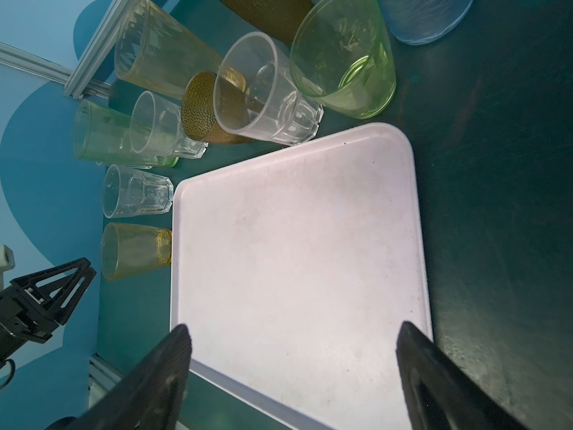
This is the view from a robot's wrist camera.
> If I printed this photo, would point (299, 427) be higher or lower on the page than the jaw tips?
Lower.
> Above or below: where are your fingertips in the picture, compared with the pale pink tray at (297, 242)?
Below.
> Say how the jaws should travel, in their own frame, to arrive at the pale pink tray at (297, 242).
Right by 10 mm, down by 67 mm, forward by 160 mm.
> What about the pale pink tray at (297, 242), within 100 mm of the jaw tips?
No.
